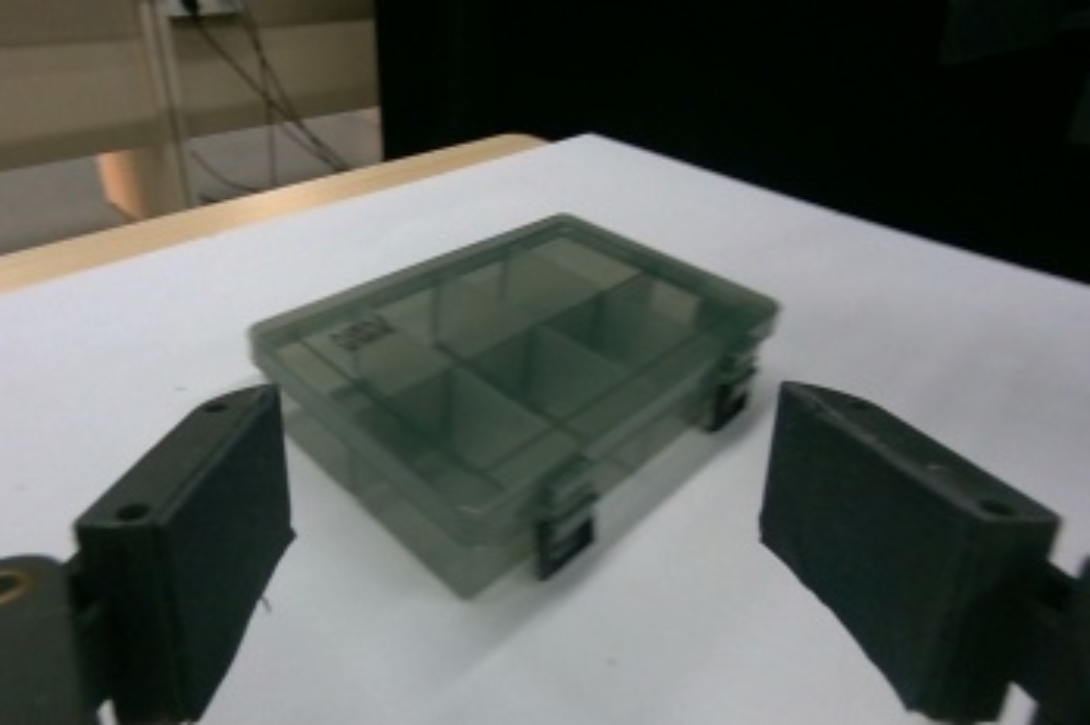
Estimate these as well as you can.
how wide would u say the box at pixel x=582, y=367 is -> 8.1 in
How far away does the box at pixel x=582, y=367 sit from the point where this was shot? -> 10.9 in
